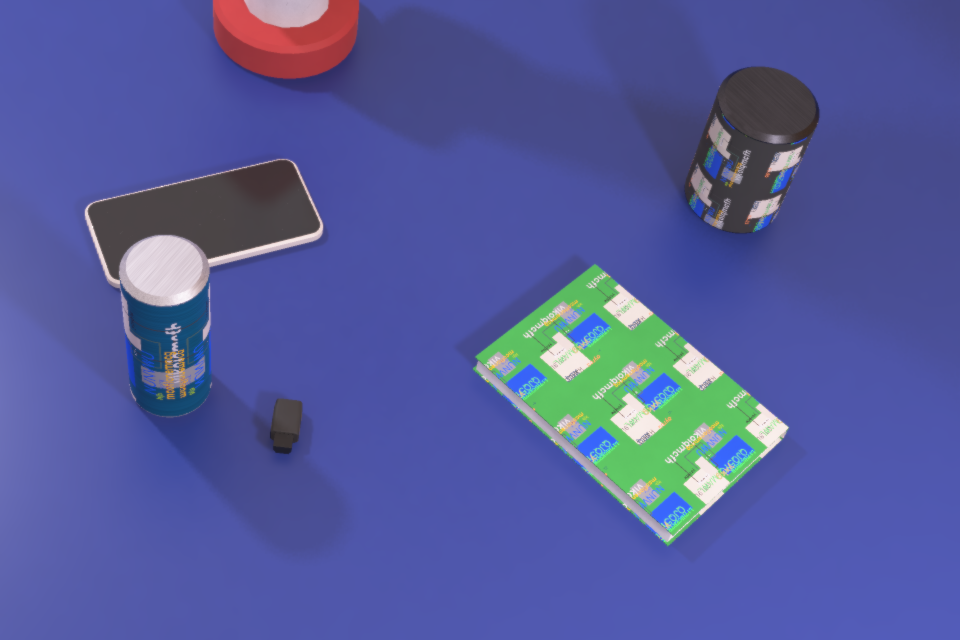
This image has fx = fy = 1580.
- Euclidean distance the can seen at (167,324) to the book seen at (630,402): 32.0 cm
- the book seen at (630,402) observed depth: 107.2 cm
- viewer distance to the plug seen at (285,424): 103.0 cm
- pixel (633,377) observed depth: 108.4 cm
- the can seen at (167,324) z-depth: 94.6 cm
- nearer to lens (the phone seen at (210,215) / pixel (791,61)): the phone seen at (210,215)
